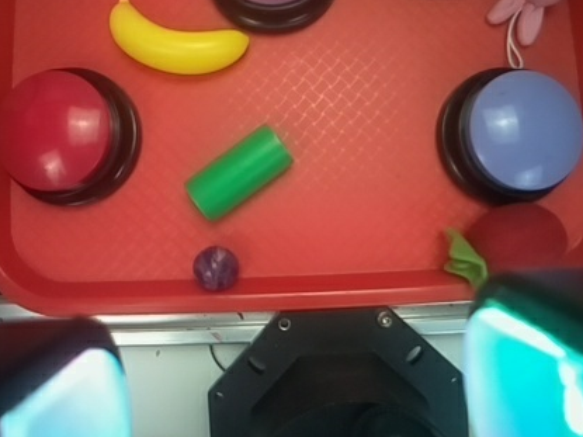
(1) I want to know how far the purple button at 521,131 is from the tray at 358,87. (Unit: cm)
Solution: 10.2 cm.
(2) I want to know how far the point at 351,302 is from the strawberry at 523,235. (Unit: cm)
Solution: 10.5 cm.
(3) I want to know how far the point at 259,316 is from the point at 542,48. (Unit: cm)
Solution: 25.9 cm.
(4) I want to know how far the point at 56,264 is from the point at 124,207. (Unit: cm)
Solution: 5.5 cm.
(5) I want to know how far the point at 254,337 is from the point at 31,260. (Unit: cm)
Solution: 14.8 cm.
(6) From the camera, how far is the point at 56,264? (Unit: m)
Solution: 0.291 m.
